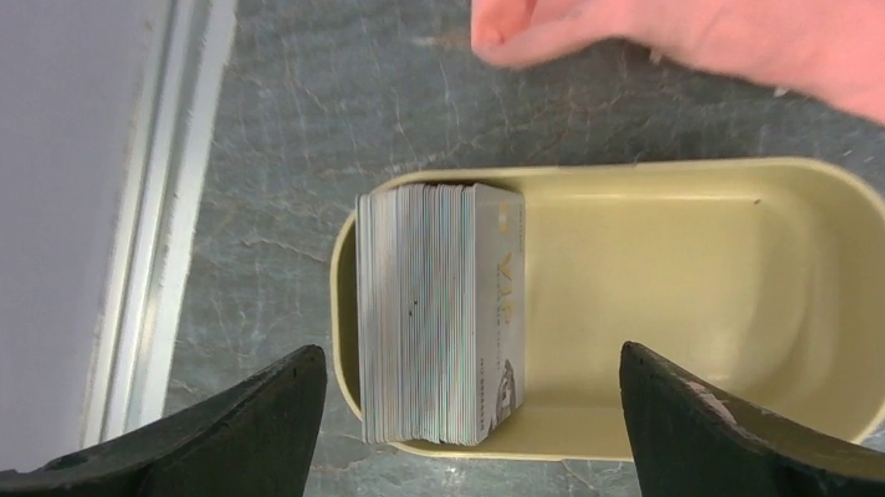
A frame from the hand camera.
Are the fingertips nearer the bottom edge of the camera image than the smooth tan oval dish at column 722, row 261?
Yes
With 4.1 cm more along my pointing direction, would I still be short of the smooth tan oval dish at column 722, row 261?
Yes
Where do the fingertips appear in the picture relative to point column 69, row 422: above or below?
Above
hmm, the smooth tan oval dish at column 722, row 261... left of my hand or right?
right
